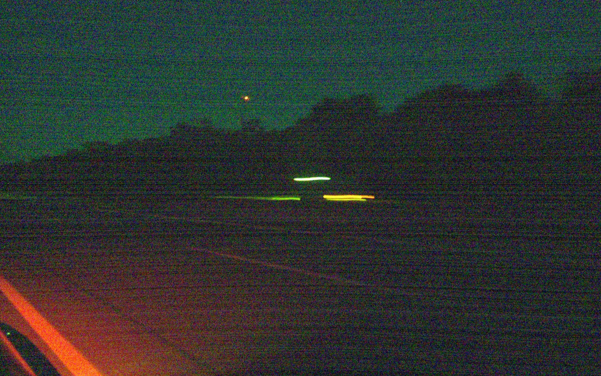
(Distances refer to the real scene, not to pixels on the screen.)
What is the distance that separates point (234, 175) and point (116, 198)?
1737 inches

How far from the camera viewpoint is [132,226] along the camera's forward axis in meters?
12.0

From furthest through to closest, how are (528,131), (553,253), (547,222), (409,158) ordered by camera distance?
(528,131) → (409,158) → (547,222) → (553,253)

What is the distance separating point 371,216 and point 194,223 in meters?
6.76

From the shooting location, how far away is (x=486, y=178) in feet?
92.3

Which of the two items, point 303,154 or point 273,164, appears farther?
point 273,164

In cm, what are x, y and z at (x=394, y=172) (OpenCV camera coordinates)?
(1356, -219, 4855)

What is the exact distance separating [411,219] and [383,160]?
44.3m

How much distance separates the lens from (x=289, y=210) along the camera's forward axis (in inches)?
492

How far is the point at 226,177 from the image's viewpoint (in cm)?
6803

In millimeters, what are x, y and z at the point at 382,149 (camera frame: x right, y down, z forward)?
(13137, -6071, 54231)

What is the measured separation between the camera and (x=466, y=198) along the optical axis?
30010 mm

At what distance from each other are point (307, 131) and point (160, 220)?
4304 centimetres

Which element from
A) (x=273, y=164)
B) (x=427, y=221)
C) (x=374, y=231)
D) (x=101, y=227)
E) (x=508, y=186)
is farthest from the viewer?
(x=273, y=164)

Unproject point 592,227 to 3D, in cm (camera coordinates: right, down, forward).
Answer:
(599, 79, 699)

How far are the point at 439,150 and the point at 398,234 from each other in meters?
37.5

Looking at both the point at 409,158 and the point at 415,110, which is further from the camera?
the point at 415,110

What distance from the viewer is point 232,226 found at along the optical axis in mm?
11670

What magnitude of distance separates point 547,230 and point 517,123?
53865 millimetres

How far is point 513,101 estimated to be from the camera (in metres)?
57.9

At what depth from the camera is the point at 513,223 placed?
7898 mm

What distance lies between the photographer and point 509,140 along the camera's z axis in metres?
42.0
